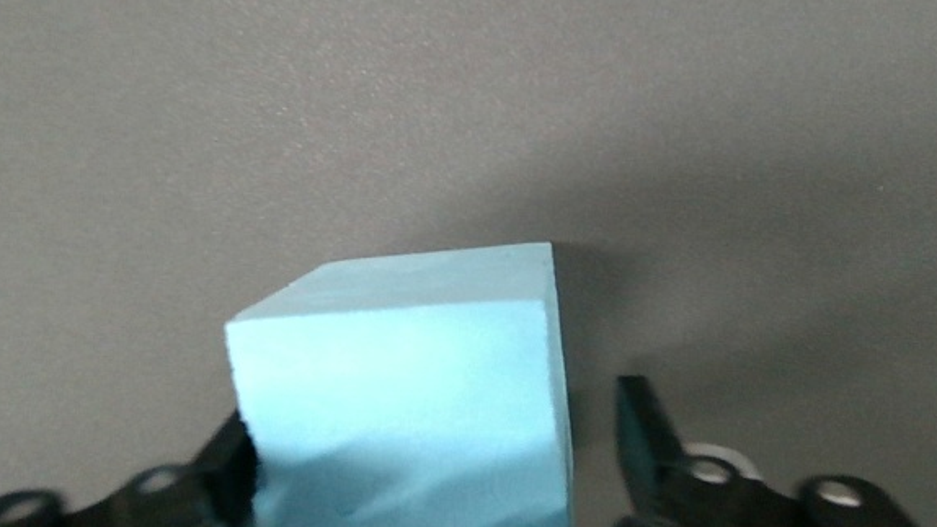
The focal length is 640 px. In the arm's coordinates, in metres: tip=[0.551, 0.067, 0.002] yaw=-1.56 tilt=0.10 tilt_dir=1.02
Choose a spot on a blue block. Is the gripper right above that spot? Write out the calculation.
Blue block: at (405, 408)
Where the gripper would land: (456, 425)
Offset right in the picture ≈ -0.002 m
Offset up in the picture ≈ 0.023 m
Picture right, in the arm's axes = (cos(yaw), sin(yaw)) = (cos(-1.56), sin(-1.56)) = (0.011, -1.000)
Picture up, in the arm's axes = (-sin(yaw), cos(yaw)) = (1.000, 0.011)
Move = offset right × picture right + offset up × picture up = -0.002 × (0.011, -1.000) + 0.023 × (1.000, 0.011) = (0.023, 0.002) m
New position = tip + move = (0.551, 0.067) + (0.023, 0.002) = (0.574, 0.069) m
Length of the move = √(0.023² + 0.002²) = 0.023 m
Lined up (within 0.02 m)? 0.023 ≥ 0.02, so no
